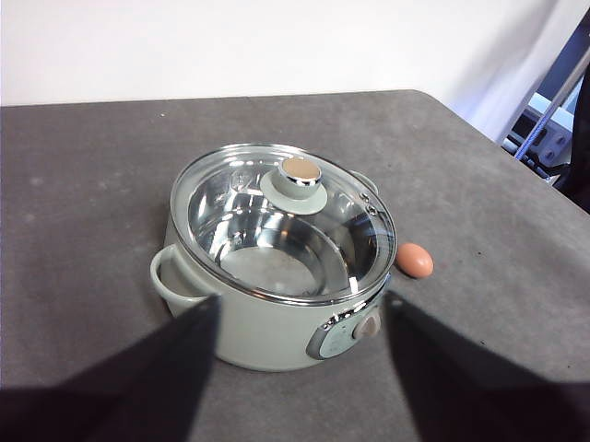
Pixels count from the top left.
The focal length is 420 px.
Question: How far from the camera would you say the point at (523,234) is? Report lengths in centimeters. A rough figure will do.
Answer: 76

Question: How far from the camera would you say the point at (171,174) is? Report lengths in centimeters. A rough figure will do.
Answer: 64

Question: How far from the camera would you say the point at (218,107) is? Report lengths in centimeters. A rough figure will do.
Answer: 83

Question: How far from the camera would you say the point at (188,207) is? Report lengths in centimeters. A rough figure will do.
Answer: 42

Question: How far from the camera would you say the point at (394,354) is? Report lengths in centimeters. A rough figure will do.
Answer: 12

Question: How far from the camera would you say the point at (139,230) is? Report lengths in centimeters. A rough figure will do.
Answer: 55

